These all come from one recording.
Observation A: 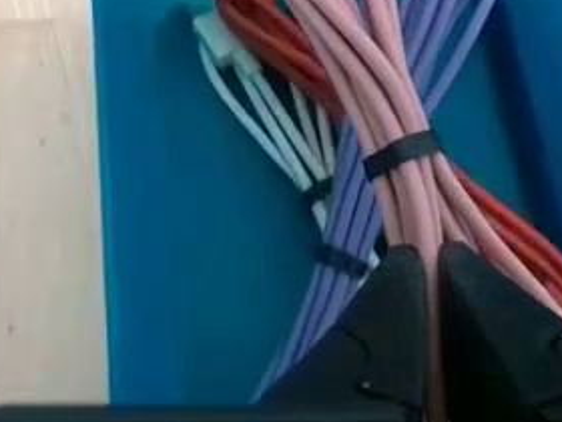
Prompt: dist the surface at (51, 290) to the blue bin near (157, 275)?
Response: Around 27 millimeters.

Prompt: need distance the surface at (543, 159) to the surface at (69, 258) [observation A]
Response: Around 138 millimeters.

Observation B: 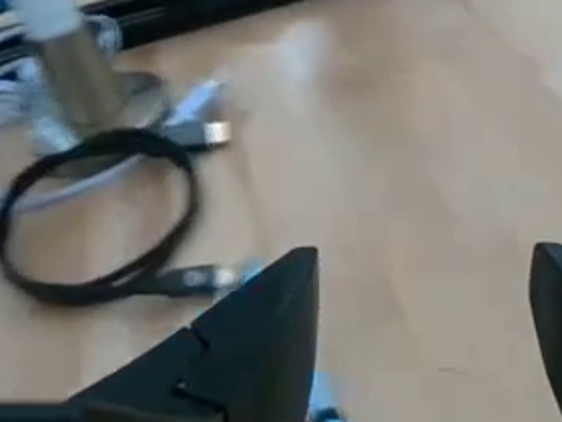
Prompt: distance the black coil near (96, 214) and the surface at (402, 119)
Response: Around 187 millimeters.

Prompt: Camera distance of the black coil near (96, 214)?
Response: Around 390 millimeters.

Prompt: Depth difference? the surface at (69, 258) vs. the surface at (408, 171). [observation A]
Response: Around 77 millimeters.

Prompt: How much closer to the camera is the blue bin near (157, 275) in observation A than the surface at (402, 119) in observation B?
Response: 206 millimeters.

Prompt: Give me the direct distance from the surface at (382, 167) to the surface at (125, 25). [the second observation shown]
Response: Around 292 millimeters.

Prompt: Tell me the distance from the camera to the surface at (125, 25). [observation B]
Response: Around 544 millimeters.

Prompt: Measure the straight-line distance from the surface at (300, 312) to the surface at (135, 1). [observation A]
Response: Around 96 millimeters.

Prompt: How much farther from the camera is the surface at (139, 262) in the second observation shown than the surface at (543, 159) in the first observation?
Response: 148 millimeters.

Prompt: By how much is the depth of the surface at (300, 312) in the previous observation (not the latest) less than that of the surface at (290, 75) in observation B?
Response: 279 millimeters.

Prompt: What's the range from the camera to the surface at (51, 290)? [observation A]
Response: Around 179 millimeters.

